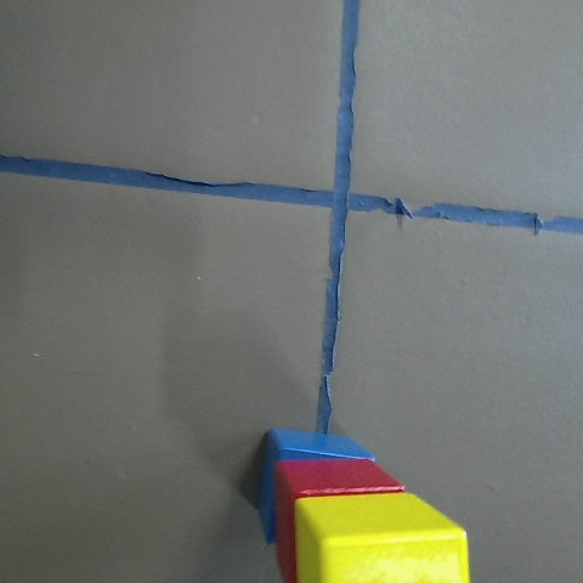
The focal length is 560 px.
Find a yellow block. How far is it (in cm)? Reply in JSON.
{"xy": [358, 537], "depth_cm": 19.2}
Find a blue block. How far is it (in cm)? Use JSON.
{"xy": [286, 443], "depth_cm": 29.0}
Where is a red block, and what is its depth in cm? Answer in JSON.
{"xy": [301, 479], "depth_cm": 24.5}
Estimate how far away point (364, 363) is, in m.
0.34
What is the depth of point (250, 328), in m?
0.33
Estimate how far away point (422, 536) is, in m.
0.19
